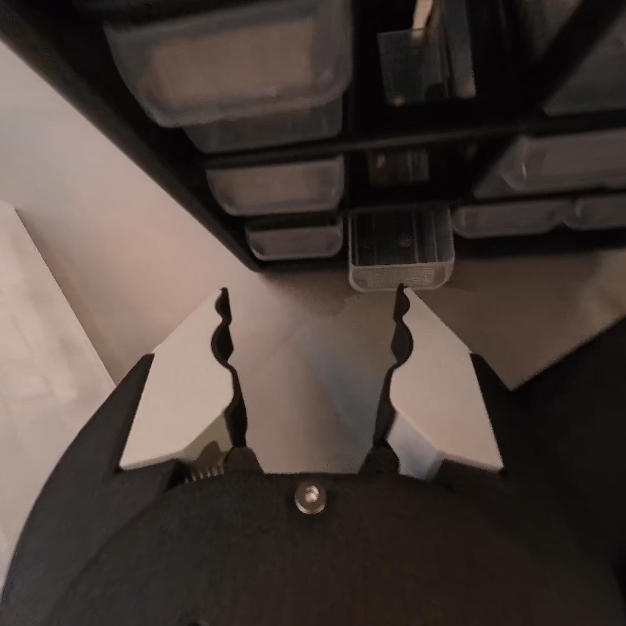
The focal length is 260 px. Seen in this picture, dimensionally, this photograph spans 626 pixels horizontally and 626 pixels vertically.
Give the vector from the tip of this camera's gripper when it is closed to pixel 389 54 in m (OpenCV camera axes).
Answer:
(0.046, -0.139, 0.005)

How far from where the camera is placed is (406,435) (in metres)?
0.066

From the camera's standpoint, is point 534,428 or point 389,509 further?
point 534,428

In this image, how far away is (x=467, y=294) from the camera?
194mm

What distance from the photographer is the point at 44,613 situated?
0.040m

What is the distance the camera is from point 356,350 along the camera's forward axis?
195 mm

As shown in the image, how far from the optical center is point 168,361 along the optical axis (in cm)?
8.4

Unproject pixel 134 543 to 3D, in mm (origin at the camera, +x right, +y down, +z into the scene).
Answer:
(-30, 38, 43)

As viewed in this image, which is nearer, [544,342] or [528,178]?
[528,178]

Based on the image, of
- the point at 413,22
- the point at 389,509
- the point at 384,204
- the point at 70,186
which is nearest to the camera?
the point at 389,509

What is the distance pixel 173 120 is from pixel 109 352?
8.13 inches

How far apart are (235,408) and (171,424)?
1.6 cm

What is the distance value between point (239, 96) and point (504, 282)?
205mm

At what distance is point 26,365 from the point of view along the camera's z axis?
215 millimetres

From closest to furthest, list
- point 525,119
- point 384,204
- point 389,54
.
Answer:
1. point 525,119
2. point 384,204
3. point 389,54

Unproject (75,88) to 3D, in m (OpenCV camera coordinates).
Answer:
(-0.055, -0.052, 0.060)

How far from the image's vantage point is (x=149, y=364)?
8.3 cm

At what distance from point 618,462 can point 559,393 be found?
0.176 feet

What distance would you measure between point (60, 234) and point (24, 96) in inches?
6.08

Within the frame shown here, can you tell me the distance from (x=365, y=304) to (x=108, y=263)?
0.218 meters

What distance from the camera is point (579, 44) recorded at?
0.069 m

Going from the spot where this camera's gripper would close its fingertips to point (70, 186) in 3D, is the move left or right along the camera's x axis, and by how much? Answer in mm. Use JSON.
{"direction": "left", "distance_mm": 218}

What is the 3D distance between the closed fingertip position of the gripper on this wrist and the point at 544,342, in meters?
0.170

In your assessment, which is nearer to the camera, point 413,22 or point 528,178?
point 528,178

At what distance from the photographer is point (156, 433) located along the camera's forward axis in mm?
64

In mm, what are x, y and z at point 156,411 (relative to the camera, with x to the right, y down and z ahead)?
(-41, 26, 69)

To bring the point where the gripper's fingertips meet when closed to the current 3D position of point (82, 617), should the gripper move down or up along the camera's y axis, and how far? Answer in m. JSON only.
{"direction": "down", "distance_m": 0.058}
